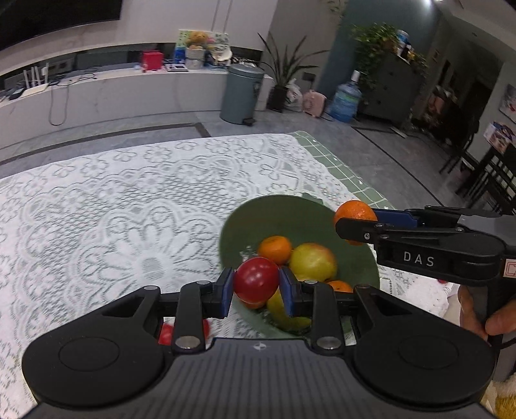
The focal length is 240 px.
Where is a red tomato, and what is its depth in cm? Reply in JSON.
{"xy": [257, 278], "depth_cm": 14.6}
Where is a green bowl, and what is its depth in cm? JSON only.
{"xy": [303, 220], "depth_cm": 34.7}
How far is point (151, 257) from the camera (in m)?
0.299
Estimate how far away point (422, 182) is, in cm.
185.0
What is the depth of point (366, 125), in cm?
254.1
